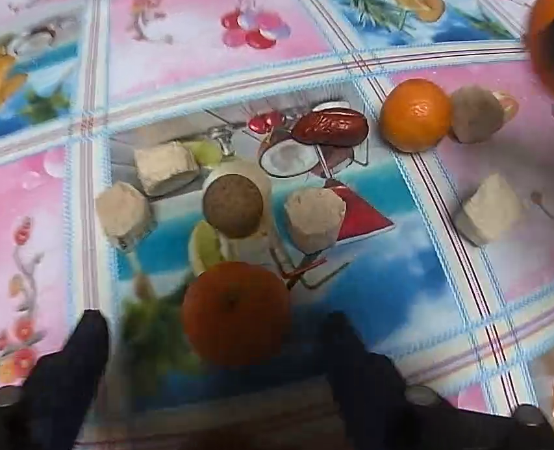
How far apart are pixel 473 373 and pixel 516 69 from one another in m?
0.184

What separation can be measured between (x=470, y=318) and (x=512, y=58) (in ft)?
0.579

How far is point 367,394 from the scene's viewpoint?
0.272ft

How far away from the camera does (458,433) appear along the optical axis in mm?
68

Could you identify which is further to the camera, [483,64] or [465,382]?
[483,64]

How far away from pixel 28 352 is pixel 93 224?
2.38 inches

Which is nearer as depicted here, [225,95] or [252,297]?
[252,297]

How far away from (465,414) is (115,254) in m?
0.134

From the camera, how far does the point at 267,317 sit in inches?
4.38

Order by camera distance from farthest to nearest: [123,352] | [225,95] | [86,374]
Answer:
1. [225,95]
2. [123,352]
3. [86,374]

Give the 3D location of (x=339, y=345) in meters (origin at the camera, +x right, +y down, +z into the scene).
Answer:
(0.017, 0.031, 0.101)

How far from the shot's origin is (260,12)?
0.737 ft

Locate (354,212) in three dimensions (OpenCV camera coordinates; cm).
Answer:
(3.1, -0.5, 15.8)

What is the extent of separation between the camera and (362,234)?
0.505ft

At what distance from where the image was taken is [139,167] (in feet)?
0.463

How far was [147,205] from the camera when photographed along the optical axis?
0.149 meters

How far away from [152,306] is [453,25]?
9.61 inches

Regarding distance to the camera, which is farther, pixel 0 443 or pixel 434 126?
pixel 434 126

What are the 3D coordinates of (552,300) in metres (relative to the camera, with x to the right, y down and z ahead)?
(0.119, 0.032, 0.139)

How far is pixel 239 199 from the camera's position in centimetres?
14.0

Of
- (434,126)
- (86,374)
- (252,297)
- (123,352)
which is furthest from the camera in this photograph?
(434,126)

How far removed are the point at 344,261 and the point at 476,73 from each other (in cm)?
14.5

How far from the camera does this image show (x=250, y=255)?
150 mm
